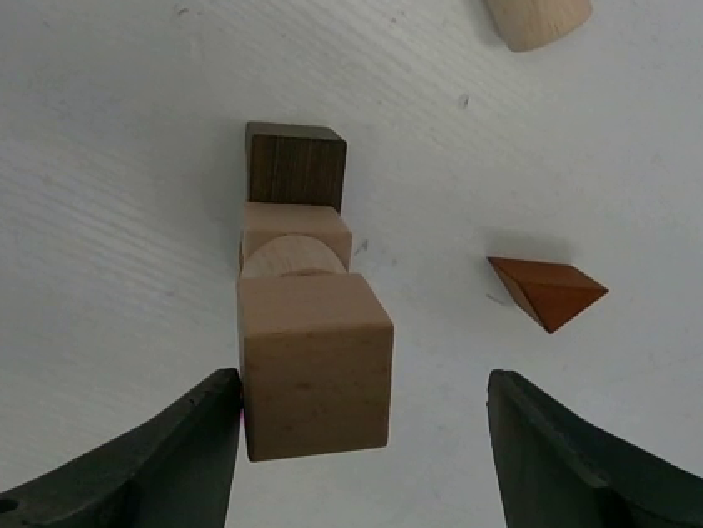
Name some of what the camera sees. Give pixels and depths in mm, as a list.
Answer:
- upright wood block tower [311,363]: 126 mm

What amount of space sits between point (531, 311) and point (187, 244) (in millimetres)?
128

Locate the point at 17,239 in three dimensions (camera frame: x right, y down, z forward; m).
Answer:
(-0.104, -0.007, 0.208)

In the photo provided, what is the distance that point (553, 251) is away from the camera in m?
0.262

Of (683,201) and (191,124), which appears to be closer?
(191,124)

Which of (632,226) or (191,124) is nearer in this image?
(191,124)

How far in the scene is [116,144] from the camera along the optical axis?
21.0cm

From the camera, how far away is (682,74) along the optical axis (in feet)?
0.808

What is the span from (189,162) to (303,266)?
85 millimetres

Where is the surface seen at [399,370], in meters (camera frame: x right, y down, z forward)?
(0.020, 0.043, 0.266)

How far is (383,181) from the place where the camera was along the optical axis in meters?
0.238

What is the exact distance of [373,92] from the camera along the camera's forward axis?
0.743 feet

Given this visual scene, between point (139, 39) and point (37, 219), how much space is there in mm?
64

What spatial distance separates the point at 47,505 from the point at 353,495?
0.735ft

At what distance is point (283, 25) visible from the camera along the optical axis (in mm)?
213

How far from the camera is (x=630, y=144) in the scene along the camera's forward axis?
253 millimetres

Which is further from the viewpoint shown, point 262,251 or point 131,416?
point 131,416

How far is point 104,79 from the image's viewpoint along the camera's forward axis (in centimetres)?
20.2
